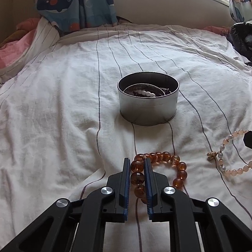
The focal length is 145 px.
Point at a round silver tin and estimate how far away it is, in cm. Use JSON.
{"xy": [148, 101], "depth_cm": 19.0}
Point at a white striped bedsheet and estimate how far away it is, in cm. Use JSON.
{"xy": [42, 114], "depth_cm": 20.1}
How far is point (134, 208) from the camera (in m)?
0.12
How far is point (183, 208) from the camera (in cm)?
6.3
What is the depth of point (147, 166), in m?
0.11
